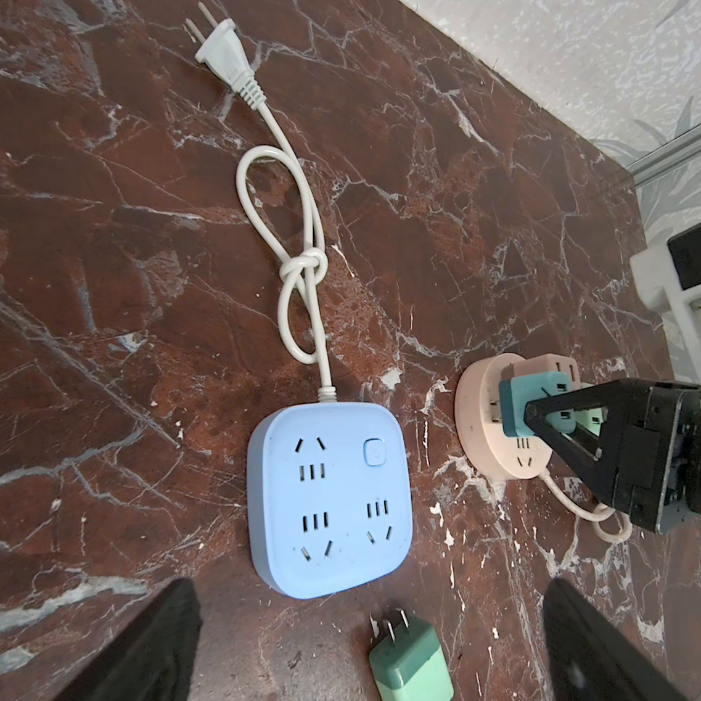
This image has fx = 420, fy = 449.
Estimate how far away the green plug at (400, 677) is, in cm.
26.2
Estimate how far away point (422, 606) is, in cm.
29.4
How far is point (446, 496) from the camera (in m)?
0.327
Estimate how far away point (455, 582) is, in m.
0.315
